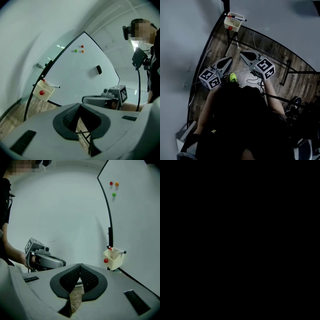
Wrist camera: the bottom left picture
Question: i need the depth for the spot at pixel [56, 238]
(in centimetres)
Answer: 66.9

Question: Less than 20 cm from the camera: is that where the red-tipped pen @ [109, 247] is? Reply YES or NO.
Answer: NO

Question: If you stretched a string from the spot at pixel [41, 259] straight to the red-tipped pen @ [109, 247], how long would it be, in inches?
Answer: 15.6

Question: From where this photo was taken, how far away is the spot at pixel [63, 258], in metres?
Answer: 0.721

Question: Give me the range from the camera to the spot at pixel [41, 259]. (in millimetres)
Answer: 112

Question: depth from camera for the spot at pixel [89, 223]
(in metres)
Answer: 0.730

